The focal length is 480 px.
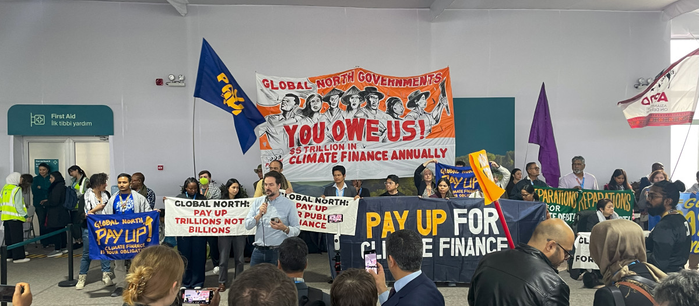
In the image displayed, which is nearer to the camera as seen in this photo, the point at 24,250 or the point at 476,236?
the point at 476,236

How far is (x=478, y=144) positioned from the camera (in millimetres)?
11197

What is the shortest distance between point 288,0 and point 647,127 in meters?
9.15

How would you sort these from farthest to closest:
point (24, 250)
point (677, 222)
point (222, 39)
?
point (222, 39)
point (24, 250)
point (677, 222)

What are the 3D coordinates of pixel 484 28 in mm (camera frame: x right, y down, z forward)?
(3213, -2950, 11330)

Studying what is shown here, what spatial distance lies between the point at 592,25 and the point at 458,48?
11.3 feet

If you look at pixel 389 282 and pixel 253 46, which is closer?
pixel 389 282

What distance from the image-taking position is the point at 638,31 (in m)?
11.7

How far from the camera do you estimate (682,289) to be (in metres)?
2.12

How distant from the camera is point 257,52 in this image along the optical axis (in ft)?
35.3

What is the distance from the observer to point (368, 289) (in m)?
2.53

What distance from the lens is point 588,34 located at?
11.6 m

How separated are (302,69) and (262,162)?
2.57 metres

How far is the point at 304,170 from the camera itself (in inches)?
390

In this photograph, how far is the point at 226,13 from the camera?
10725 millimetres

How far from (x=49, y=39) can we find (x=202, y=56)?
16.7ft

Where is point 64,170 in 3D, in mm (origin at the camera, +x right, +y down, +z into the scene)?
(-6487, 398, 10848)

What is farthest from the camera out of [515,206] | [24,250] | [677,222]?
[24,250]

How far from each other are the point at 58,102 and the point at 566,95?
38.3 feet

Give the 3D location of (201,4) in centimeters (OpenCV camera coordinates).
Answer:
(-332, -332, 1068)

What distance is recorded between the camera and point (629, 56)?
38.2ft

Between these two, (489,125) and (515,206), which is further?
(489,125)

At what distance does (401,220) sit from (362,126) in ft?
12.3
